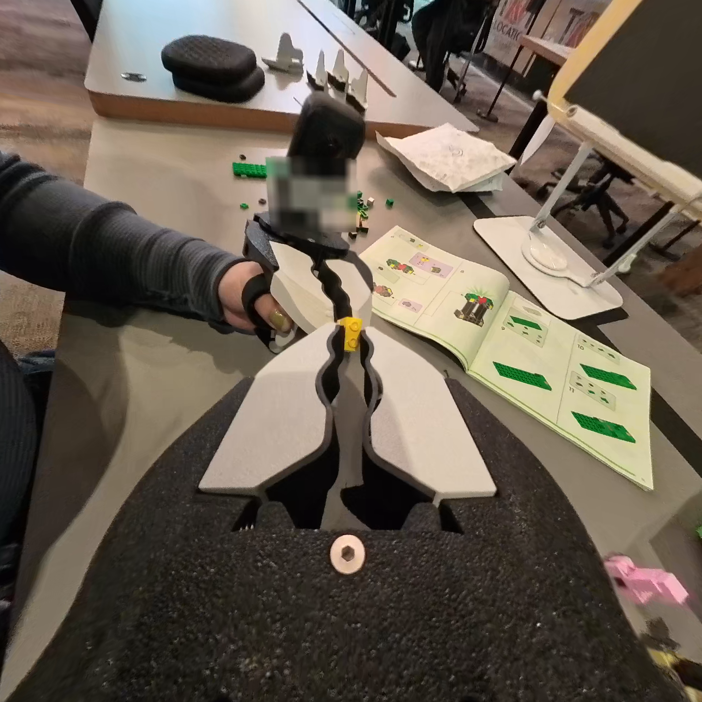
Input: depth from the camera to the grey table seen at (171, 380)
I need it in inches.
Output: 9.9 inches
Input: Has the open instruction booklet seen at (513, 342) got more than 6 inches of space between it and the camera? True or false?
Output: True
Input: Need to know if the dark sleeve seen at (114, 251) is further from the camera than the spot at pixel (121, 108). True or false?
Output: False
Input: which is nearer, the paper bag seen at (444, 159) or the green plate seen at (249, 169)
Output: The green plate
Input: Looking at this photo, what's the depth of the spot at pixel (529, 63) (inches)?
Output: 151.1 inches
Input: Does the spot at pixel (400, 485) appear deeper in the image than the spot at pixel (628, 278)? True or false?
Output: False
